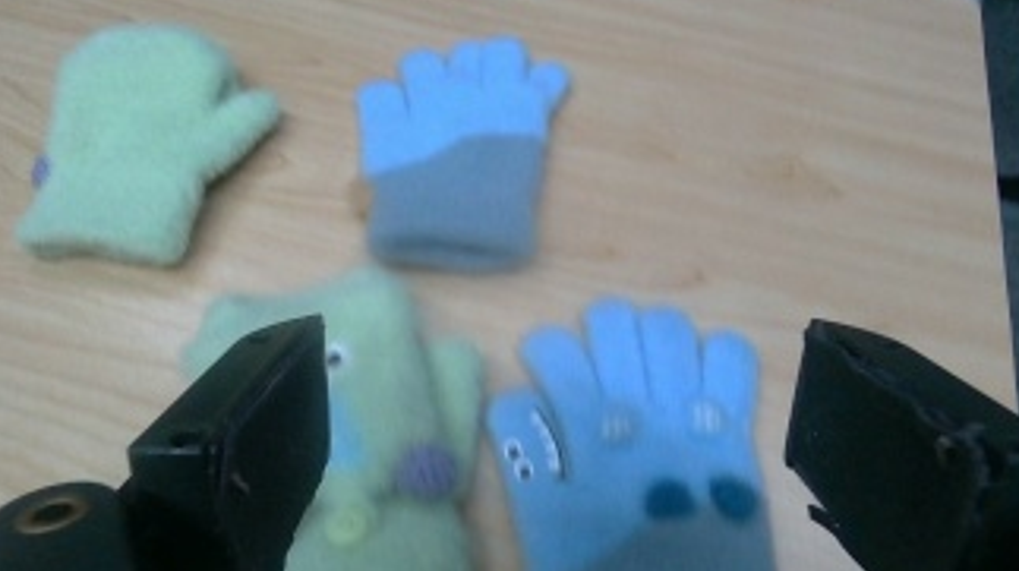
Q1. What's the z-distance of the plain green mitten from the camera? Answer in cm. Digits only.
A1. 25.0

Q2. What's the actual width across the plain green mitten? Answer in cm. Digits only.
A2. 7.2

